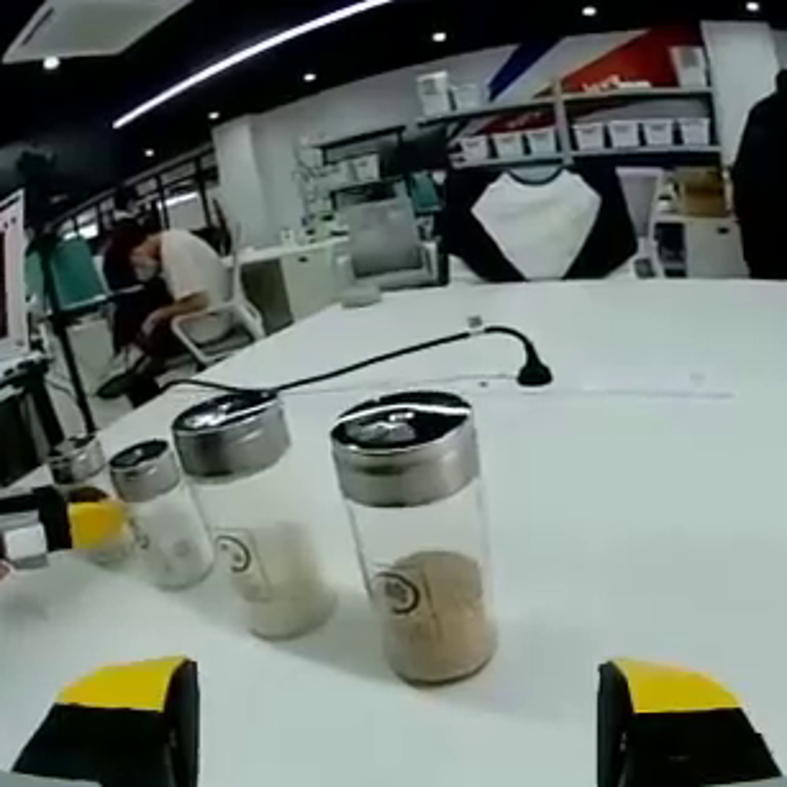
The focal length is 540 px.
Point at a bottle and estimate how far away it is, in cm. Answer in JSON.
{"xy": [406, 449], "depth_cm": 17.6}
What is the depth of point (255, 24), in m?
3.40
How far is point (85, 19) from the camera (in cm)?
200.8
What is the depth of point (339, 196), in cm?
563.4
